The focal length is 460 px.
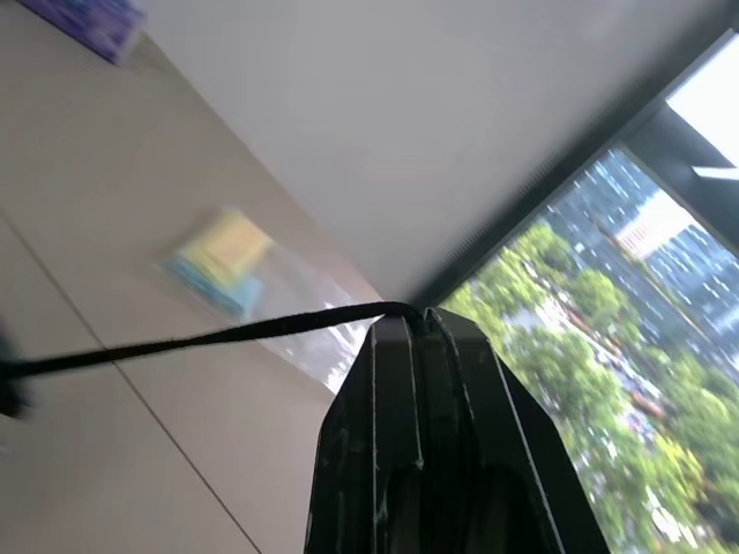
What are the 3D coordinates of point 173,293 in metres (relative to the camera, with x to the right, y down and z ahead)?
(-0.157, 0.014, 0.372)

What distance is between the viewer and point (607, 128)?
1.028 metres

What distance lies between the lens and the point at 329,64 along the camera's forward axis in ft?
2.664

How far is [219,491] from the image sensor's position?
0.285 m

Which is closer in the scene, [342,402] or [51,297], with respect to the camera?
[342,402]

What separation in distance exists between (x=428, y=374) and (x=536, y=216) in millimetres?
1129

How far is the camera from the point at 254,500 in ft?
0.977

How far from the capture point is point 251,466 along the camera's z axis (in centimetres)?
31.3

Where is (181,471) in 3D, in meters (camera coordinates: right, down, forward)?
(-0.112, 0.120, 0.276)

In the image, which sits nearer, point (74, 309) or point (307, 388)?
point (74, 309)

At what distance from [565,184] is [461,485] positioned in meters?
1.142

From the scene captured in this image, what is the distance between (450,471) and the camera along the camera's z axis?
6.3 centimetres

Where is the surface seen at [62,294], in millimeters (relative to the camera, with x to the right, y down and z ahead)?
(-203, 12, 300)

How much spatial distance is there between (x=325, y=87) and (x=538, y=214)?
0.606 m

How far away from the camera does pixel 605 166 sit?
3.484ft

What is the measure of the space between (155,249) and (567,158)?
3.156 feet

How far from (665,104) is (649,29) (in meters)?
0.193

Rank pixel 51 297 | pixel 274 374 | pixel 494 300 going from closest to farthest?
1. pixel 51 297
2. pixel 274 374
3. pixel 494 300

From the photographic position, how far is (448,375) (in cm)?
7.3

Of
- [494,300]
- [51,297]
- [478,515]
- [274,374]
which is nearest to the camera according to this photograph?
[478,515]

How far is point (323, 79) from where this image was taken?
0.824m

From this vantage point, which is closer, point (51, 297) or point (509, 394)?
point (509, 394)
